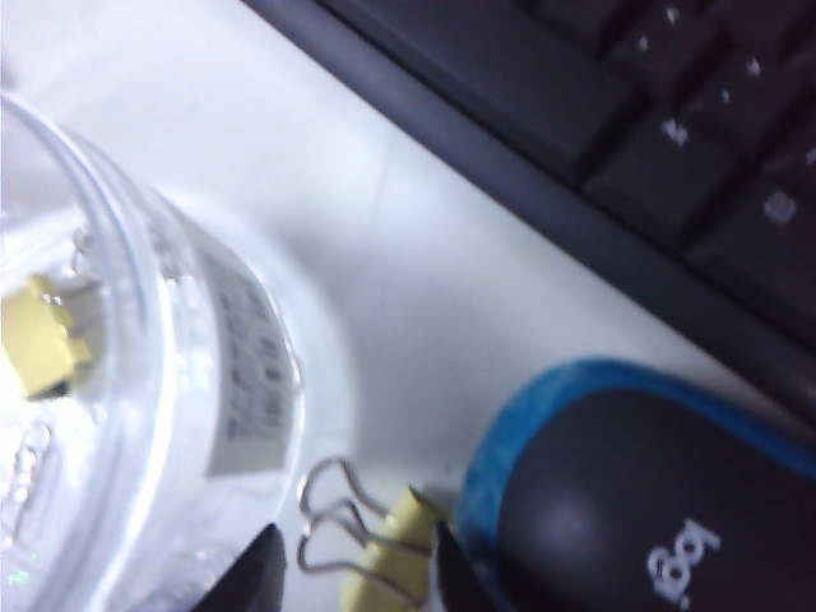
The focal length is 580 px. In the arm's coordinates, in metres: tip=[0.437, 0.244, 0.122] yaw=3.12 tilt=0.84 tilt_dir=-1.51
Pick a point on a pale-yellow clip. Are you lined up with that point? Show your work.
Pale-yellow clip: at (389, 561)
Going straight down, the gripper lands at: (389, 517)
Offset right in the picture ≈ 0.001 m
Offset up in the picture ≈ -0.009 m
Picture right, in the arm's axes = (cos(yaw), sin(yaw)) = (cos(3.12), sin(3.12)) = (-1.000, 0.022)
Picture up, in the arm's axes = (-sin(yaw), cos(yaw)) = (-0.022, -1.000)
Move = offset right × picture right + offset up × picture up = 0.001 × (-1.000, 0.022) + (-0.009) × (-0.022, -1.000) = (-0.001, 0.009) m
Target = tip + move = (0.437, 0.244) + (-0.001, 0.009) = (0.436, 0.253) m
Length of the move = √((-0.001)² + 0.009²) = 0.009 m
Lined up (within 0.02 m)? 0.009 < 0.02, so yes
